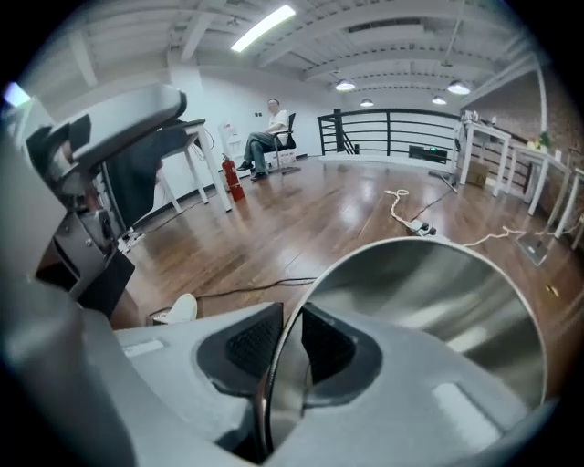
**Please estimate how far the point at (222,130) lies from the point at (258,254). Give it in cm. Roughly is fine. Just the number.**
274

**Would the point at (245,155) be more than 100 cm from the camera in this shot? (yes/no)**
yes

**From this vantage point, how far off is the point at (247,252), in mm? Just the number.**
606

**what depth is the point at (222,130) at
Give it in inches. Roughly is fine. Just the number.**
80

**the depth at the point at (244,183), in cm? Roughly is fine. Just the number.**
202

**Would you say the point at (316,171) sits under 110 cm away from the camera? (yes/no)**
no

